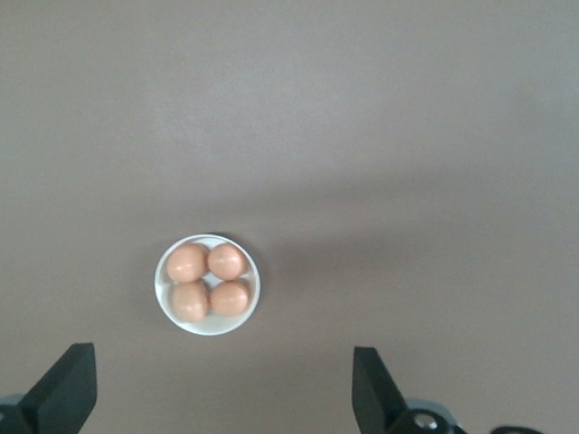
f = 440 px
The bowl seen at column 161, row 288 sits on which side of the fingers, left or right? Format: JSON -> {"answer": "left"}
Tool tip moves 0.2 meters along its heading. Still short of the bowl seen at column 161, row 288 afterwards? Format: JSON -> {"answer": true}
